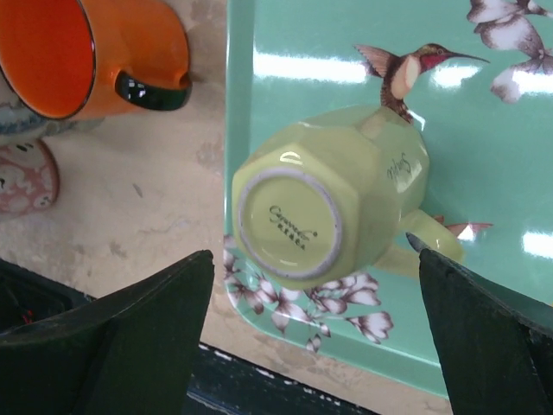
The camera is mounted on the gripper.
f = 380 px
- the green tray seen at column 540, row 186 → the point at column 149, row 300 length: 21 cm
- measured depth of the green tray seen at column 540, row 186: 20 cm
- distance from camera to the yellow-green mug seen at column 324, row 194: 14 cm
